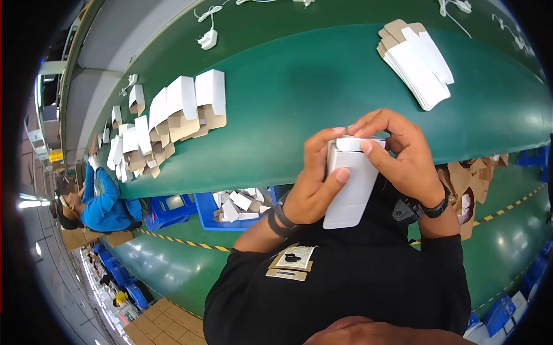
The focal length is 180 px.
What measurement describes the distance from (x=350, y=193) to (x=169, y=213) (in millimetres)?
1444

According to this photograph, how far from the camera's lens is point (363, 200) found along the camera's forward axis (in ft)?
0.800

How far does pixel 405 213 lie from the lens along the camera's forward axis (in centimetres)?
21.4

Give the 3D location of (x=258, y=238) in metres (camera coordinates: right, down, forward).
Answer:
(-0.070, 0.135, 0.343)

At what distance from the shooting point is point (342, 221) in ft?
0.877

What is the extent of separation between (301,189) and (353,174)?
6.9cm

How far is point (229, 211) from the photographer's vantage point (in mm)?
961

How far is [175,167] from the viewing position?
477mm

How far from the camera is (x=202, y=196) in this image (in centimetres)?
102.6

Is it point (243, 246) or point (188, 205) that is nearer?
point (243, 246)

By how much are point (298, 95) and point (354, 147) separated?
21.5cm

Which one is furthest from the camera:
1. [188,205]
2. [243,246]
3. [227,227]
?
[188,205]

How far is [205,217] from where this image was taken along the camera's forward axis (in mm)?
1018

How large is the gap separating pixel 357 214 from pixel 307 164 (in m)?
0.122

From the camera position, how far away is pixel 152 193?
1.715ft

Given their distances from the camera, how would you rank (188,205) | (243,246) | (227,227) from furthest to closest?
(188,205), (227,227), (243,246)

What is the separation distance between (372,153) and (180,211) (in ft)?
4.992

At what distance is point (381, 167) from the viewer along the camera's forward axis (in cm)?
17.0

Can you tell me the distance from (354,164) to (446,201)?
0.522 ft

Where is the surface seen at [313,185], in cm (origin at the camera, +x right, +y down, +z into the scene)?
(2.6, 1.6, 22.1)

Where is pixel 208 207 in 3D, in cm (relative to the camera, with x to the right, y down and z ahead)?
(-55.3, 22.9, 105.9)
